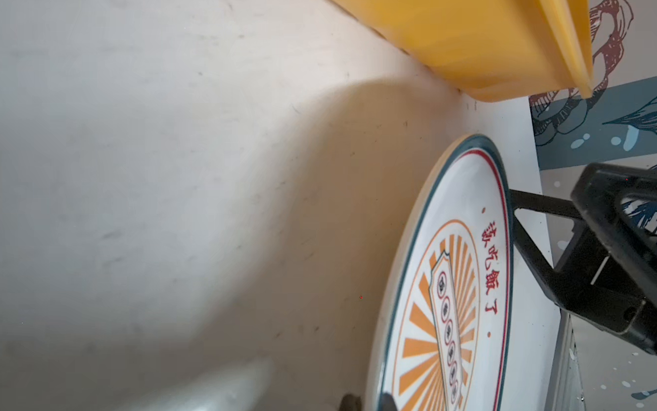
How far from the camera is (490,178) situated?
0.171m

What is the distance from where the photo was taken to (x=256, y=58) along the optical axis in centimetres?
9.8

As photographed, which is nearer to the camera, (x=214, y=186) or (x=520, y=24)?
(x=214, y=186)

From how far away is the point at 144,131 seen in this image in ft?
0.252

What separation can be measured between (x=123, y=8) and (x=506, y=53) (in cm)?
13.2

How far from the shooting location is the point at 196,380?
8.3cm

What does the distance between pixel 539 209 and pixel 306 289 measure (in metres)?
0.180

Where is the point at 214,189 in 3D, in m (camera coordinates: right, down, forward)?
(-0.028, -0.003, 0.087)

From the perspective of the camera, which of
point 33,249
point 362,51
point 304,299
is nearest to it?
point 33,249

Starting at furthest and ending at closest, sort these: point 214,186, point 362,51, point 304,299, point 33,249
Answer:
point 362,51, point 304,299, point 214,186, point 33,249

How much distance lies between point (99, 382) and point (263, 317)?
0.038 meters

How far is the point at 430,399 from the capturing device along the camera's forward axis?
13.8 centimetres

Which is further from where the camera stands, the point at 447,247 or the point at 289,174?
the point at 447,247

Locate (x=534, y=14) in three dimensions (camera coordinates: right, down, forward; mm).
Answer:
(66, -57, 103)

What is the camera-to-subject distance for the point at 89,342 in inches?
2.71

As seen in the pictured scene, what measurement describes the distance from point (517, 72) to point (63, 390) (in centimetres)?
19.1

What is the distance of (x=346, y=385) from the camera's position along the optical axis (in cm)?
11.9

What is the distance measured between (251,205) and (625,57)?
18.78 inches

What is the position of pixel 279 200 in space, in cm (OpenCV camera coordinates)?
(-1.4, -0.1, 10.0)

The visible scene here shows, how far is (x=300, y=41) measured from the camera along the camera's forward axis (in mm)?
110

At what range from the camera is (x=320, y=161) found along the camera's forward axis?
114 mm

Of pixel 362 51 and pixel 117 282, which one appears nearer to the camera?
pixel 117 282
